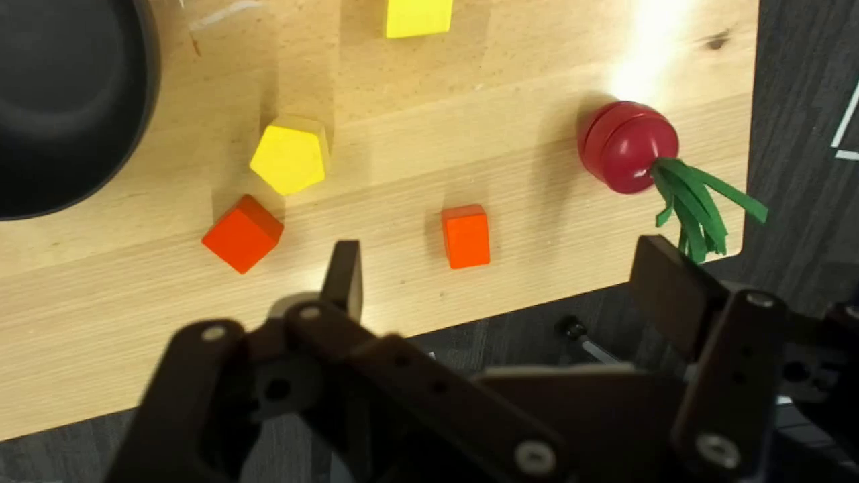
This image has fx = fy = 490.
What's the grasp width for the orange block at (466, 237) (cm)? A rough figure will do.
Roughly 3 centimetres

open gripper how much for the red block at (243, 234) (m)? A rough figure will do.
Roughly 0.04 metres

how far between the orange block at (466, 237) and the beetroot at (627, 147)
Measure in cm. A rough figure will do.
Roughly 12 centimetres

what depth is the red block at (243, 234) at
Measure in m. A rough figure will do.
Roughly 0.32 metres

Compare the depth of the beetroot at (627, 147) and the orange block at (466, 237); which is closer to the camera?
The beetroot

